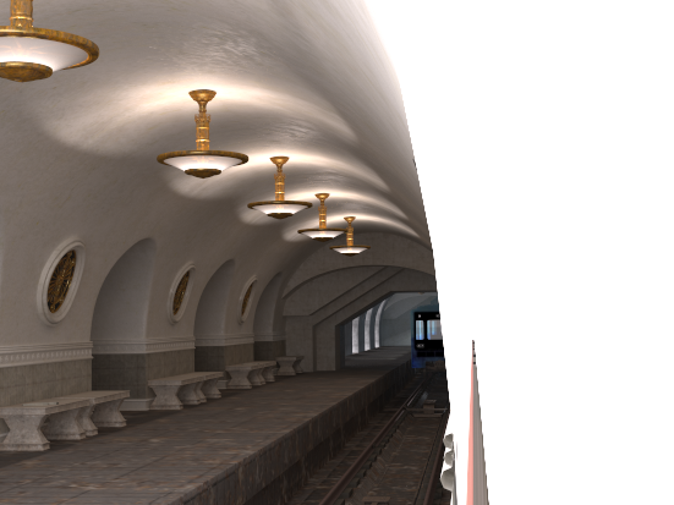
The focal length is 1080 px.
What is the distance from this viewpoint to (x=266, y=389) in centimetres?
2413

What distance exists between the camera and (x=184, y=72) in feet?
36.2

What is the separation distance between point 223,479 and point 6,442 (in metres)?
3.48

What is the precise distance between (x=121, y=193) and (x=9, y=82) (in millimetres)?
5031

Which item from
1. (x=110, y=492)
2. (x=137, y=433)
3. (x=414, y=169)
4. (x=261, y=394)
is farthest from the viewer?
(x=261, y=394)

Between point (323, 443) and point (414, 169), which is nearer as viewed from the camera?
point (414, 169)

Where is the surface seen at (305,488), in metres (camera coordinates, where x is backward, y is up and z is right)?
(-16.27, -3.54, -0.48)

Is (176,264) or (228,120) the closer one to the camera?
(228,120)

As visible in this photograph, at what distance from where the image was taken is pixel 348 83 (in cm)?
807

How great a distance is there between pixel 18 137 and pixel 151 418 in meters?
6.92

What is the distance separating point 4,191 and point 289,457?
5.29 metres

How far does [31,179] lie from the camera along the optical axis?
12.1 metres

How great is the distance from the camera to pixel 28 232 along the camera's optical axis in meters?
13.0

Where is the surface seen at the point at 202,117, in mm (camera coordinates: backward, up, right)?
(-11873, 1476, -1477)

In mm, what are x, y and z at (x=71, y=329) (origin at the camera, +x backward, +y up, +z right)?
(-15245, -1085, -3739)

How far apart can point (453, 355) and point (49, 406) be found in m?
11.1

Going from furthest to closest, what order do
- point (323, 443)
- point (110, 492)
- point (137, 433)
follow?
point (323, 443)
point (137, 433)
point (110, 492)

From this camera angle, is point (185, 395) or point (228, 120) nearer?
point (228, 120)

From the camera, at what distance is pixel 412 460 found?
66.8 feet

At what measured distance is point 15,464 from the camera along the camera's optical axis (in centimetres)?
1151

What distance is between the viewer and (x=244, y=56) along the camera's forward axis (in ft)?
32.6

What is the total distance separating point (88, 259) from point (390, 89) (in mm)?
11117

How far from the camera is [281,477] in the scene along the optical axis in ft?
48.5
